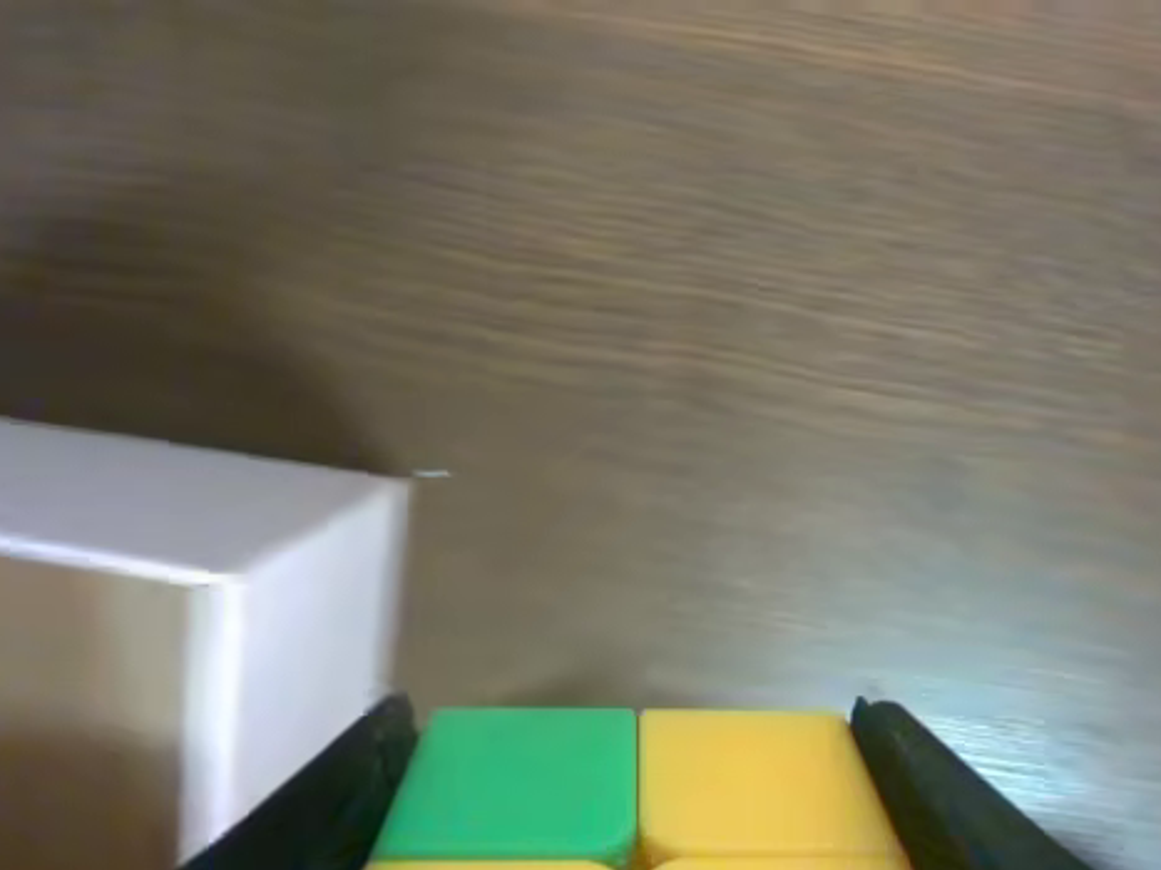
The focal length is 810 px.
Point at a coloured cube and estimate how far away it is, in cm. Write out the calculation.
Location: (515, 794)
Edges: (403, 781), (634, 788)
Apparent span = √((634 − 403)² + (788 − 781)²) = 231 px
Real span ≈ 2.2 cm
Depth = focal length × real span ÷ apparent span = 810 × 2.2 ÷ 231 = 7.7 cm
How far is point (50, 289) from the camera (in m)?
0.248
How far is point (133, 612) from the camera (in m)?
0.260
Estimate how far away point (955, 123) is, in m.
0.231
